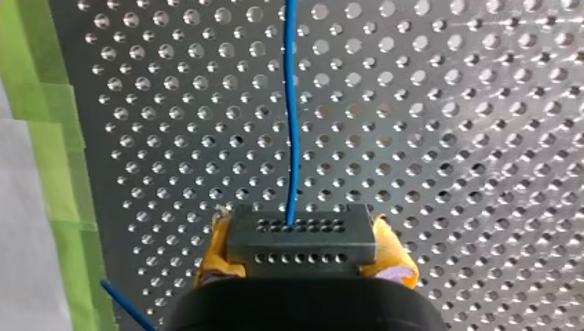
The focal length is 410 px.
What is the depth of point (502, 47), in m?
0.245
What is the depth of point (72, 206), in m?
0.322
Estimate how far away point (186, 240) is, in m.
0.322
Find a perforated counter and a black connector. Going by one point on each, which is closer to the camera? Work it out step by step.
Perforated counter: pixel (482, 138), depth ≈ 26.9 cm
Black connector: pixel (300, 232), depth ≈ 12.2 cm
Depths: 12.2 < 26.9
Closer to the camera: black connector
